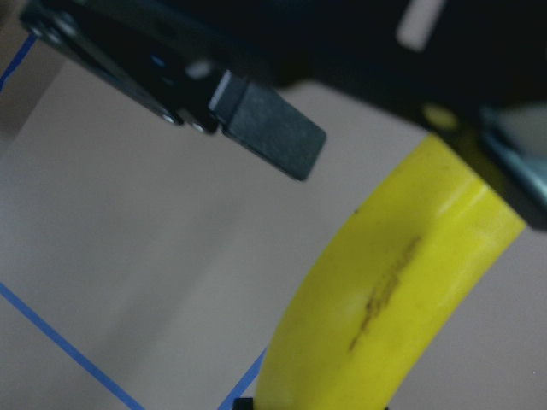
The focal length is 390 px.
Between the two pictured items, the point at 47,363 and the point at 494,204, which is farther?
the point at 47,363

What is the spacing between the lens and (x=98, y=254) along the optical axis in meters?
0.408

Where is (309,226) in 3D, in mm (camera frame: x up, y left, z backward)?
(-22, -35, -380)

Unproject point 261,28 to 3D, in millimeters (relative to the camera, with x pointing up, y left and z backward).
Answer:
(27, 2, -61)

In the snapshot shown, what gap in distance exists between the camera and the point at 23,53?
0.421 metres

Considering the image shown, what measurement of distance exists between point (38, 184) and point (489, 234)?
0.440m

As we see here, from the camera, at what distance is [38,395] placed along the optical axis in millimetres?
417

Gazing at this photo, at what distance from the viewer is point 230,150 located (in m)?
0.390

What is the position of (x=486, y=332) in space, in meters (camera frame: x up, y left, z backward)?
(-0.118, -0.194, -0.358)

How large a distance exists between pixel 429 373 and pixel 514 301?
0.102 metres

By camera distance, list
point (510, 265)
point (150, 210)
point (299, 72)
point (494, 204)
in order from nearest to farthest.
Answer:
point (299, 72), point (494, 204), point (510, 265), point (150, 210)

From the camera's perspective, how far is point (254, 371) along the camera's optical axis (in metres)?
0.386

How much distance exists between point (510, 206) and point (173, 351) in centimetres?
38.6

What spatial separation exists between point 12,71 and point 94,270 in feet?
0.764

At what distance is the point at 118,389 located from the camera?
40.4cm

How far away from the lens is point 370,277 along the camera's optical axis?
0.348ft

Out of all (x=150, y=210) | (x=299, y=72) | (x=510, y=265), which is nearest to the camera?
(x=299, y=72)

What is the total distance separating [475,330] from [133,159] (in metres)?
0.368

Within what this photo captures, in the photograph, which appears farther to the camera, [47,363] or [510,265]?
[47,363]

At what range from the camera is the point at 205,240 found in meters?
0.393

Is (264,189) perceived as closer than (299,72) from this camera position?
No

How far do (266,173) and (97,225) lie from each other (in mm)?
184

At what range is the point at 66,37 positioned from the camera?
10.4 centimetres
